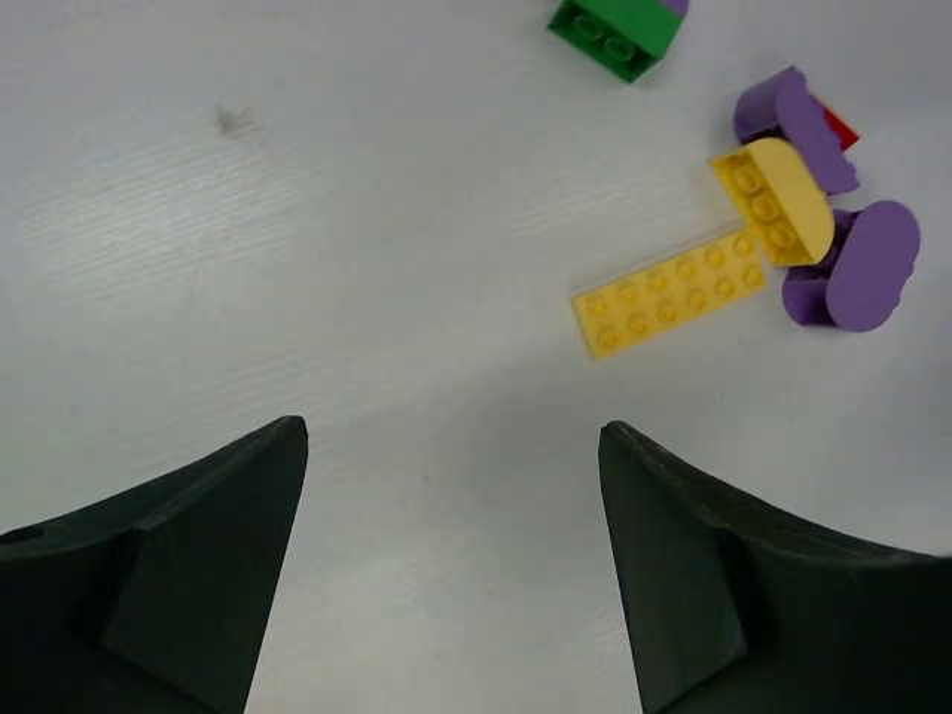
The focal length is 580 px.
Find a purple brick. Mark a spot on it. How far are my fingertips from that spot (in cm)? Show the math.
Where the fingertips would meet: pixel (449, 432), depth ≈ 14.9 cm
Purple brick: pixel (851, 290), depth ≈ 26.6 cm
Ahead = object depth - fingertip depth = 26.6 - 14.9 = 11.7 cm
Right of the fingertips ≈ 18.2 cm
Down from the fingertips ≈ -5.2 cm
Distance = √(ahead² + right² + down²) = √(11.7² + 18.2² + (-5.2)²) = 22.3 cm
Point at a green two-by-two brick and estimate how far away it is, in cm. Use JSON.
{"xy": [626, 36], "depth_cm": 23.5}
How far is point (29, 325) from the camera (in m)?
0.240
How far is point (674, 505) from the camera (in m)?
0.093
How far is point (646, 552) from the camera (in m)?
0.108
